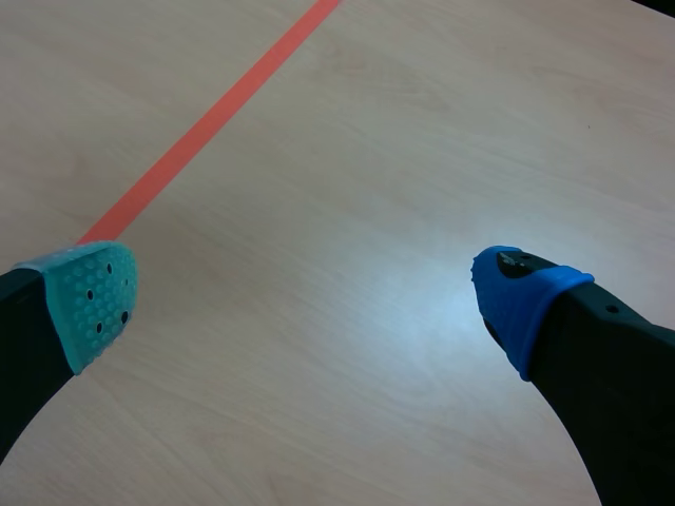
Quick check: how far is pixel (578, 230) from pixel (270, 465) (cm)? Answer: 30.3 centimetres
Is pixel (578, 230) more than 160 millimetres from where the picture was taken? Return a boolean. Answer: true
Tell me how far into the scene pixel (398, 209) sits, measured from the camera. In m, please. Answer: 0.336 metres
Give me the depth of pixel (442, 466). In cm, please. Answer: 26.0 centimetres
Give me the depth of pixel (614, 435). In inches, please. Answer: 2.8 inches
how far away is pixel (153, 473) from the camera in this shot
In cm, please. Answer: 23.9 centimetres
